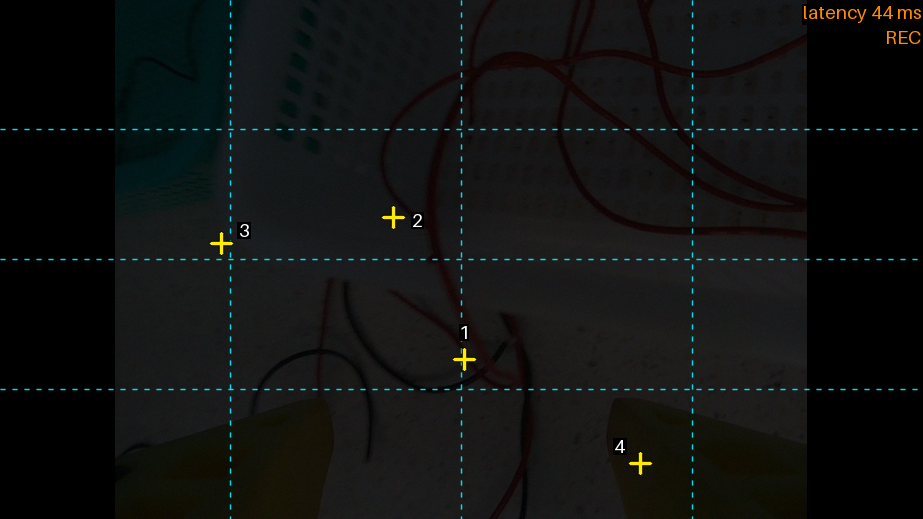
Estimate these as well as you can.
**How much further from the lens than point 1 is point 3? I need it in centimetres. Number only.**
8.1

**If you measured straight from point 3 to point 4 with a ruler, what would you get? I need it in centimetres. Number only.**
31.6

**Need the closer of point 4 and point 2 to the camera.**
point 4

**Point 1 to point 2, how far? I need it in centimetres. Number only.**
8.4

